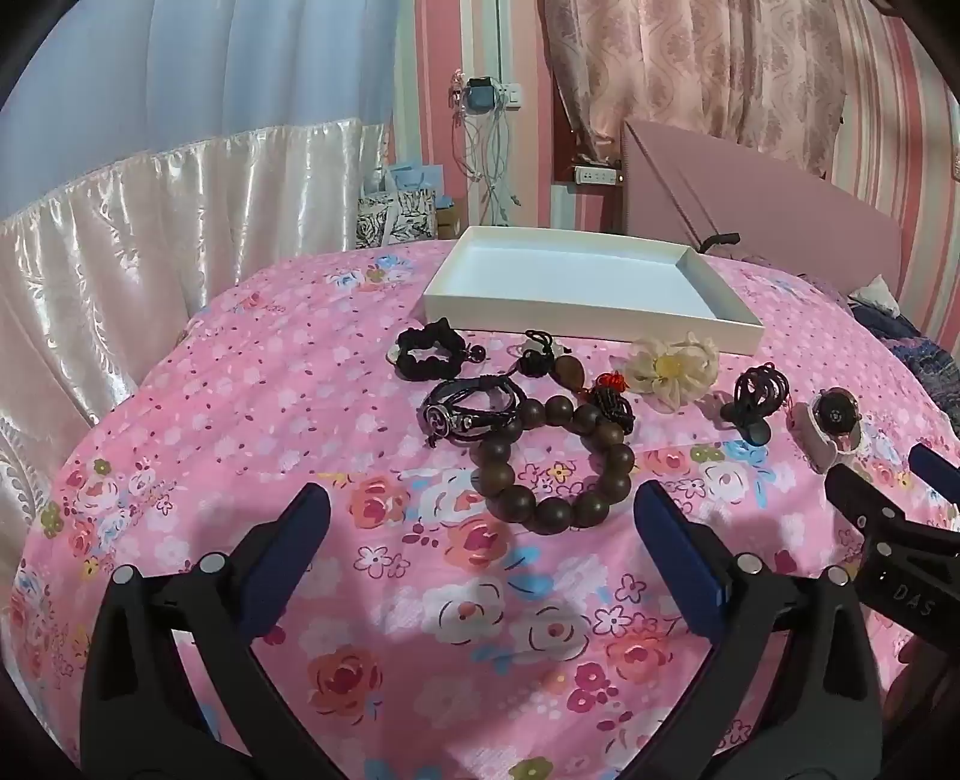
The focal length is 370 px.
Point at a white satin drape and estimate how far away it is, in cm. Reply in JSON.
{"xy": [258, 196], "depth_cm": 46.8}
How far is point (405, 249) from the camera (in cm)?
48.0
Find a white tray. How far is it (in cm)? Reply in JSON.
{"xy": [511, 280], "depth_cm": 41.7}
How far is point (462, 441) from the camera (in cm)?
22.3
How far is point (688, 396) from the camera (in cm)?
23.7
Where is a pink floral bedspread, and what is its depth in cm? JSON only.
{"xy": [441, 640], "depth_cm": 13.0}
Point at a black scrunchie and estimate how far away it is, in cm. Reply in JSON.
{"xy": [438, 334], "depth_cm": 30.7}
